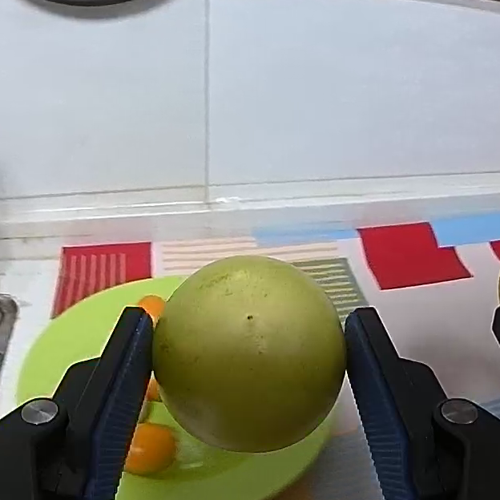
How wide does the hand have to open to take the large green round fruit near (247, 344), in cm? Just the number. 4.4
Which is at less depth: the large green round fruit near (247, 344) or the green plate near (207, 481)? large green round fruit
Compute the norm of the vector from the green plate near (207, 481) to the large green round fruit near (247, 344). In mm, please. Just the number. 208
